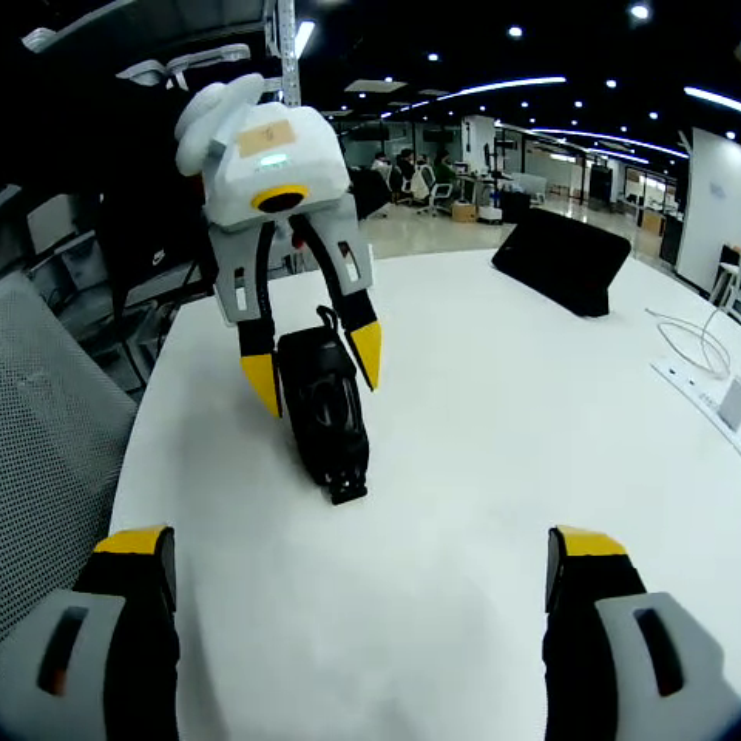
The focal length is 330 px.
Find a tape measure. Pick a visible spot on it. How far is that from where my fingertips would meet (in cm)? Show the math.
Where the fingertips would meet: pixel (360, 528), depth ~ 12.5 cm
Tape measure: pixel (324, 409), depth ~ 18.6 cm
Ahead = object depth - fingertip depth = 18.6 - 12.5 = 6.1 cm
Right of the fingertips ~ -1.9 cm
Down from the fingertips ~ -4.4 cm
Distance = sqrt(ahead**2 + right**2 + down**2) = sqrt(6.1**2 + (-1.9)**2 + (-4.4)**2) = 7.8 cm
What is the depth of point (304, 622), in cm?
13.9
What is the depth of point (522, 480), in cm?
19.8
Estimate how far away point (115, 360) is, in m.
1.218
